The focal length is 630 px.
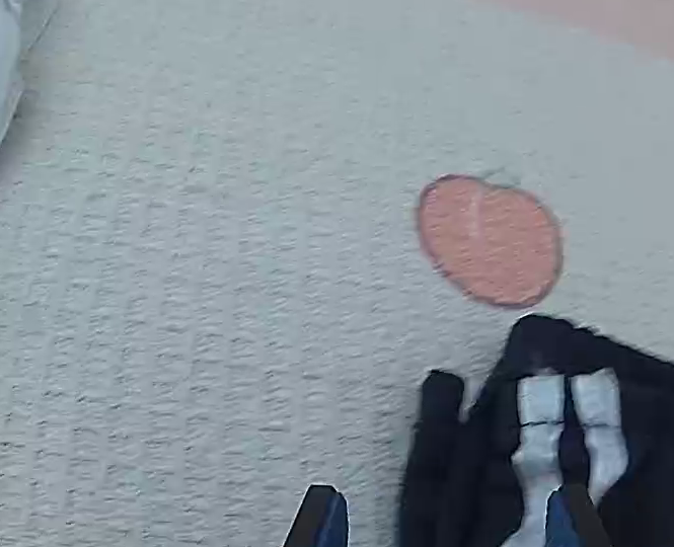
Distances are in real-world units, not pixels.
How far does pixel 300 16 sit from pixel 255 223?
0.334ft

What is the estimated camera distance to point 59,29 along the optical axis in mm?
201

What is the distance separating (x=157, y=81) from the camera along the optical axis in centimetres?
19.8

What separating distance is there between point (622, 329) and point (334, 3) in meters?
0.17

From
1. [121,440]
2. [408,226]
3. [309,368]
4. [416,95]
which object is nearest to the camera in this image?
[121,440]

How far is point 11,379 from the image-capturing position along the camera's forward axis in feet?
0.46

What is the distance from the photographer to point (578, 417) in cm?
14.1

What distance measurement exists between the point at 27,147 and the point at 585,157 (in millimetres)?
202

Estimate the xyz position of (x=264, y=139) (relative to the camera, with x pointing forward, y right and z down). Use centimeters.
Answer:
(19.6, -2.4, -4.3)

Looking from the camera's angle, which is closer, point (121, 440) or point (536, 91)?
point (121, 440)

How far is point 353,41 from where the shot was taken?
0.761 feet

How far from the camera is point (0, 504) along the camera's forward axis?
124mm

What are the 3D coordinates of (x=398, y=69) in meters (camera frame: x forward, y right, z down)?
(0.229, 0.022, -0.078)

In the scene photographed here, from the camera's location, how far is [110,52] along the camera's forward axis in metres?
0.20

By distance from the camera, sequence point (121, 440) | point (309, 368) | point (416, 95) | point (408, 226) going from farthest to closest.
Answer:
point (416, 95)
point (408, 226)
point (309, 368)
point (121, 440)

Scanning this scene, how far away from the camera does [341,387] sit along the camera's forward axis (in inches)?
6.29

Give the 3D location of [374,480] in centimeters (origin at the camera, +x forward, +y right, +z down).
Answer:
(14.9, 0.8, 5.1)

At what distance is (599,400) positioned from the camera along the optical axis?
144 mm

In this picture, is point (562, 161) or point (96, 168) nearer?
point (96, 168)

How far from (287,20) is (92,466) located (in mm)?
174

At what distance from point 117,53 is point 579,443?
0.626 feet

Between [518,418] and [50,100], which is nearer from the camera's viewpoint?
[518,418]

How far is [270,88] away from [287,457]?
124mm
